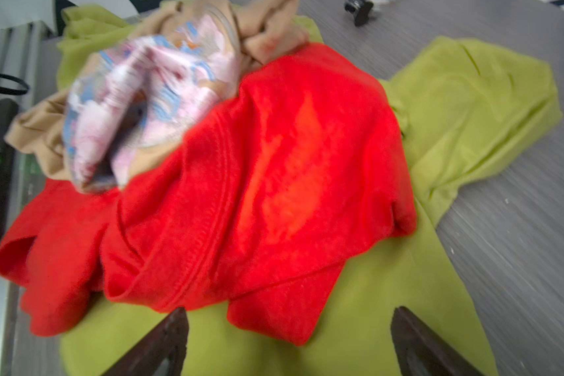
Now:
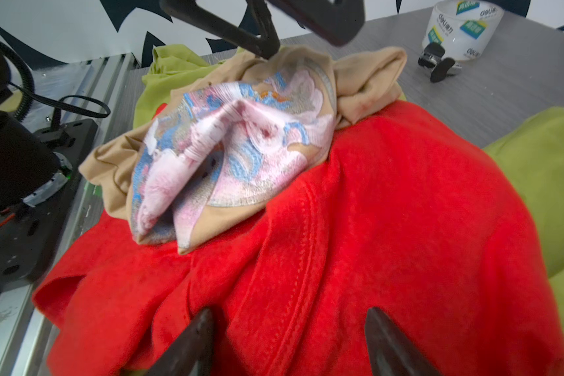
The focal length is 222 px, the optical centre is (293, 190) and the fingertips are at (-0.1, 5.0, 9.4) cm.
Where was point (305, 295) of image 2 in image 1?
[226, 197]
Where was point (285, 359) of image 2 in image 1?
[215, 243]
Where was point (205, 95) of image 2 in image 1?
[121, 50]
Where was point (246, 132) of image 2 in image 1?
[161, 78]
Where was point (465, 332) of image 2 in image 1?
[345, 204]
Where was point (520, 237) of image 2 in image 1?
[386, 134]
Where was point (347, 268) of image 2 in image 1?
[260, 176]
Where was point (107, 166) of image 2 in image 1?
[36, 133]
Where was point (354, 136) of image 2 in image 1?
[262, 73]
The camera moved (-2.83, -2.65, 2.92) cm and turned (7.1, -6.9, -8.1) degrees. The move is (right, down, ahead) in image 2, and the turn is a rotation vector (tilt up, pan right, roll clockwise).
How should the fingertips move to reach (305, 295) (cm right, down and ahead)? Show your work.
Match in image 1: (226, 197)
Lens distortion: small, but non-square pixels can throw off triangulation
Estimated depth ≈ 9.3 cm
Right of the camera ≈ 0.5 cm
Down from the camera ≈ 4.1 cm
Offset = (right, down, depth) − fingertips = (0.5, 4.1, 9.3) − (-0.1, 5.0, 9.4) = (0.6, -0.9, -0.1) cm
Is that point where the fingertips would close? yes
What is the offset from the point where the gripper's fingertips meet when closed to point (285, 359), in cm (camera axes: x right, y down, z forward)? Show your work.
Match in image 1: (215, 243)
Lens distortion: small
With the camera's turn undone = (215, 243) rotated by (-7.1, 6.9, 8.1) degrees = (233, 261)
Shift in y = 261 − 359 = -98 px
Pixels from centre = 261 − 190 = 71 px
Depth = (focal length × move down − pixels from centre × move ahead) / shift = (222 × (-2.65) − 71 × 2.92) / (-98) = (-588.3 − 207.32) / (-98) = -795.62 / (-98) = 8.1 cm
Right of the camera ≈ -0.2 cm
Down from the camera ≈ 5.8 cm
Offset = (right, down, depth) − fingertips = (-0.2, 5.8, 8.1) − (-0.1, 5.0, 9.4) = (-0.1, 0.8, -1.3) cm
Is that point where the fingertips would close? yes
